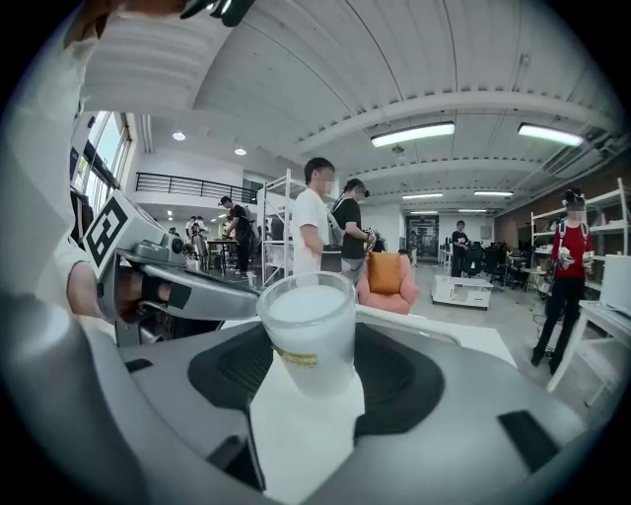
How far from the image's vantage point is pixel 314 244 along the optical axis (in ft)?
2.761

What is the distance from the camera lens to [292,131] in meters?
2.234

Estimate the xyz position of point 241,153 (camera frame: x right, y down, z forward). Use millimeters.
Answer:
(-3573, -4732, 6057)

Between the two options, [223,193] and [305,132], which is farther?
[223,193]

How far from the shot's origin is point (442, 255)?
4.841m

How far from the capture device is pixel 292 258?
2219mm

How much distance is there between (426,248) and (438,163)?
3.674 m

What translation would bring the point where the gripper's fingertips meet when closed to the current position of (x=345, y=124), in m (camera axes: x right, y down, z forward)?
(0.487, -2.000, 1.767)

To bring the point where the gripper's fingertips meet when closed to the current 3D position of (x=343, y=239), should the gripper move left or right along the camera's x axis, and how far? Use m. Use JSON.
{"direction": "right", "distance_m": 0.313}

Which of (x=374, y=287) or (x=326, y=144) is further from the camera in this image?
(x=326, y=144)

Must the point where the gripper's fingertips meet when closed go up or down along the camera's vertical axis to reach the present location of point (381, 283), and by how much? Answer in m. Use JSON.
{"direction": "down", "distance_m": 0.331}

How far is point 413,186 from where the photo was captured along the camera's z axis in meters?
4.197

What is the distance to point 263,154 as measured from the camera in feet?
21.334

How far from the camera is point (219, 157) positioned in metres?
6.057

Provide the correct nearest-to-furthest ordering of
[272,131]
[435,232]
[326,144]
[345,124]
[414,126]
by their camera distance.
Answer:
[414,126] → [345,124] → [272,131] → [326,144] → [435,232]

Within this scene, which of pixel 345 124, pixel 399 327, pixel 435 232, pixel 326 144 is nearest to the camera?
pixel 399 327

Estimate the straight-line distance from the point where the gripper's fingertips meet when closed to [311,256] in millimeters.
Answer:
789

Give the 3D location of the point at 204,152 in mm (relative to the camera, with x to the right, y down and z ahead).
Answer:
(-5241, -4684, 5361)

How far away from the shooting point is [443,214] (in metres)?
4.707

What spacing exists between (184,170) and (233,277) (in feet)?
20.803

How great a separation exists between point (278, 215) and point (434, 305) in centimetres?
295.4

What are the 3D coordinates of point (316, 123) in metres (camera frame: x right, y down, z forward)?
(0.041, -2.100, 2.026)

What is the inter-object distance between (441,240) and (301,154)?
19.439 ft

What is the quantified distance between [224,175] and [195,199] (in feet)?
6.476

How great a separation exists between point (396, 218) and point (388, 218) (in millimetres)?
309

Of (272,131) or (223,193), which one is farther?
(223,193)

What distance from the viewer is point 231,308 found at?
0.113 meters
